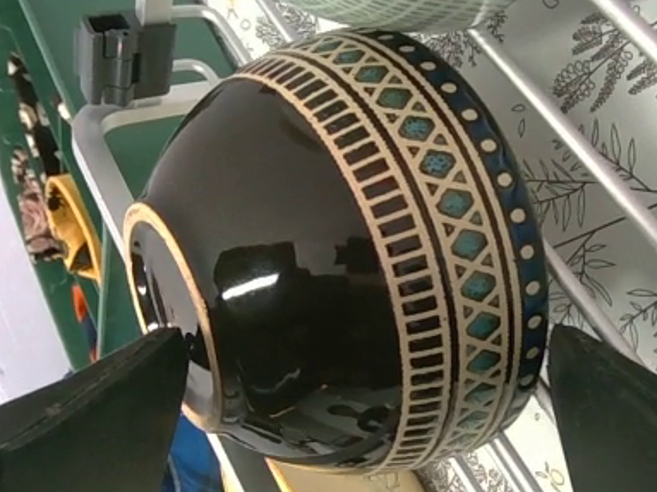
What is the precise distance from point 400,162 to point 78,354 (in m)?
0.47

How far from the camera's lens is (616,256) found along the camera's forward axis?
16.9 cm

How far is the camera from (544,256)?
0.416ft

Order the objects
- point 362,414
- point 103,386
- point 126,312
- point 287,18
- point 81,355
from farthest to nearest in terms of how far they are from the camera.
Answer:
point 81,355
point 126,312
point 287,18
point 362,414
point 103,386

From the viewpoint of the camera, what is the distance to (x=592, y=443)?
0.12m

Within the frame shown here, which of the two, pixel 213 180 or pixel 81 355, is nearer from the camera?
pixel 213 180

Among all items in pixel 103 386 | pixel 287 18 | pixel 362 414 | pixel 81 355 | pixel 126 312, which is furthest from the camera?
pixel 81 355

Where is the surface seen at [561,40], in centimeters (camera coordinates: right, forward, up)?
(5.9, 16.7, 5.2)

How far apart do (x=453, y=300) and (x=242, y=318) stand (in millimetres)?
38

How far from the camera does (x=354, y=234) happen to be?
0.12 metres

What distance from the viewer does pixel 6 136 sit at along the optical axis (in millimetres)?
533

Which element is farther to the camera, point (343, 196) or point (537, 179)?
point (537, 179)

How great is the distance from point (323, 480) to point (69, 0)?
23.2cm

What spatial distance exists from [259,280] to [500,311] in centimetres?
4.4

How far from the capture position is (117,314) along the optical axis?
354 millimetres

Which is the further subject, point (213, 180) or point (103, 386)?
point (213, 180)

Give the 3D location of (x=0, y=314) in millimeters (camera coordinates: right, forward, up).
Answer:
(-310, 656, -65)

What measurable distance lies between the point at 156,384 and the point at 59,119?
323mm

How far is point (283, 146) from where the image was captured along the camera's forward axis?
12.7 centimetres

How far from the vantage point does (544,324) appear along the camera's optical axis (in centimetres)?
13.0

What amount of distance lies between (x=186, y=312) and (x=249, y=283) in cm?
2.0

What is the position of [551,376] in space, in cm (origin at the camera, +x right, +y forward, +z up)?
(4.9, 14.6, -2.9)

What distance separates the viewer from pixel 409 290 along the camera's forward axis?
0.389 ft
